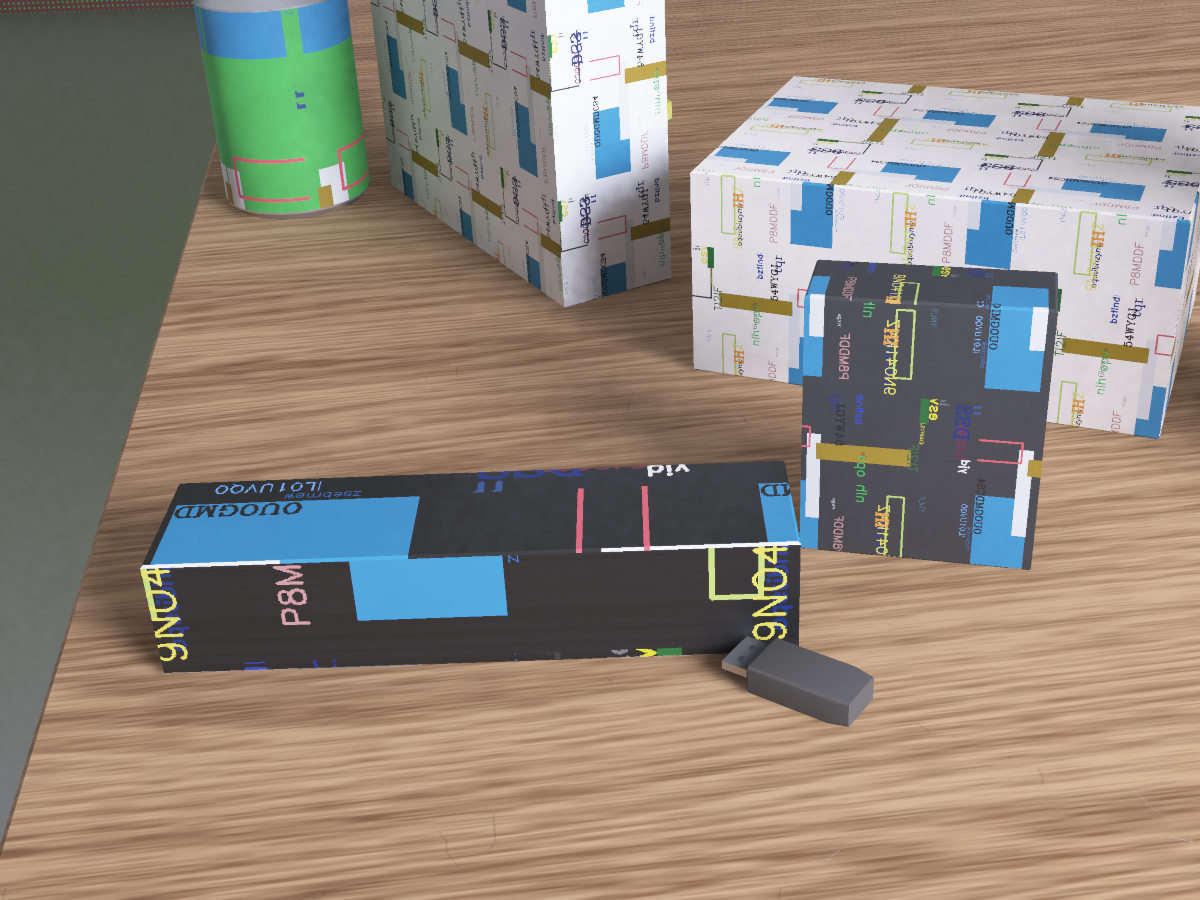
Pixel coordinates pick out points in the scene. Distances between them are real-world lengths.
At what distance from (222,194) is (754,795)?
0.535 meters

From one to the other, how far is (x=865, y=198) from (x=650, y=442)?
117 millimetres

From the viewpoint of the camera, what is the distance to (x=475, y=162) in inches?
28.54

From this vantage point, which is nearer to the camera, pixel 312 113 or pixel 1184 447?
pixel 1184 447

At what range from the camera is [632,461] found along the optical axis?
0.567 meters

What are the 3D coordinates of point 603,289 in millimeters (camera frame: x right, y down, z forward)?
(2, -71, 691)

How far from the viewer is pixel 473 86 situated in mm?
703

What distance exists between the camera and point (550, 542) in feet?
1.478

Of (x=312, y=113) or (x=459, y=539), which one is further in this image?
(x=312, y=113)

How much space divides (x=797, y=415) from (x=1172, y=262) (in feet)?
0.468

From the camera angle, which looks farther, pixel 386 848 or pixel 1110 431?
pixel 1110 431

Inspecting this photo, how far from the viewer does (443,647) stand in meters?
0.463

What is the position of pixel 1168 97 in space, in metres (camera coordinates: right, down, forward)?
(0.326, -0.202, 0.902)

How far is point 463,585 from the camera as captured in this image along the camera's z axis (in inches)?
17.81

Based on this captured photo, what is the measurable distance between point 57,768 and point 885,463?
0.258m

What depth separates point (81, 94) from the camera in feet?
11.168

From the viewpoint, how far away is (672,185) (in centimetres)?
81.3
